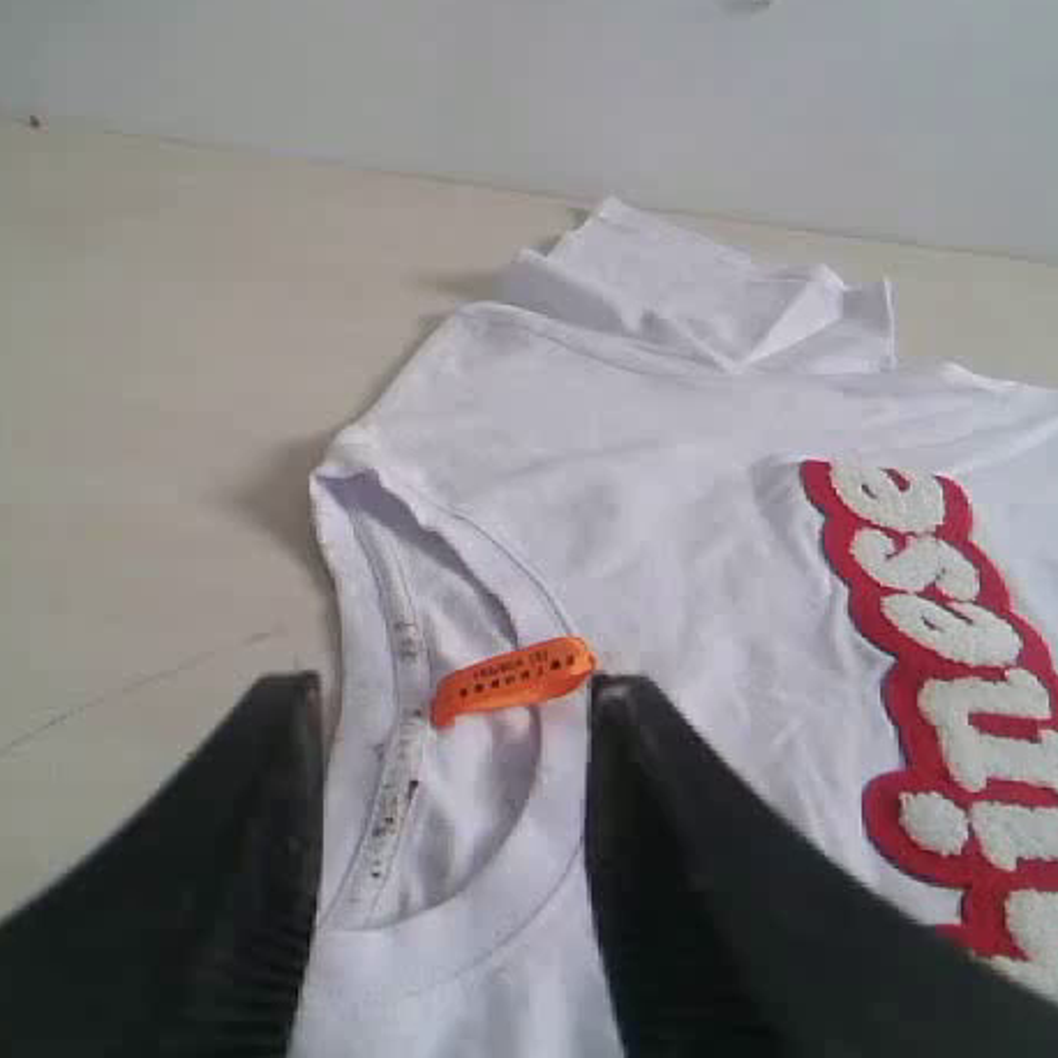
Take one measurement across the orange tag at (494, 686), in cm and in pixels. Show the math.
Actual size ≈ 5.0 cm
Edge pixels: (433, 706), (591, 656)
Apparent size = sqrt((591 - 433)^2 + (706 - 656)^2) = 166 px
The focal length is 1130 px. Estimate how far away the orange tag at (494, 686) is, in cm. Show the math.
Distance = focal length * actual size / apparent size = 1130 * 5.0 / 166 = 34.0 cm
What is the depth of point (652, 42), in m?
0.630
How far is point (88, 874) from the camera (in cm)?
7.9
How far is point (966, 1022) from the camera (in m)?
0.061
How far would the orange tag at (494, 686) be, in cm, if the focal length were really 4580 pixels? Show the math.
Distance = focal length * actual size / apparent size = 4580 * 5.0 / 166 = 138.0 cm
